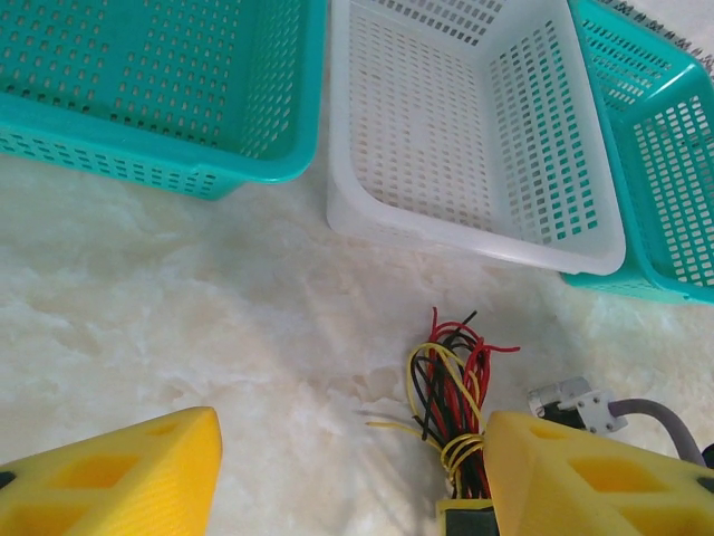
Input: Determine whether the teal basket at (146, 156) is positioned farther from the camera than point (466, 482).
Output: No
Input: How far does the white basket at (469, 239) lie from the point of view of this shot?
Output: 0.287 m, roughly.
Input: Give me the direct distance from the teal basket at (146, 156) to the white basket at (469, 239).
Output: Close to 0.196 m.
Input: Check which of point (633, 431) and point (172, 256) is farther from the camera.
Output: Point (633, 431) is more distant.
Input: I'd like the distance from the camera to point (132, 447).
Output: 0.073 m.
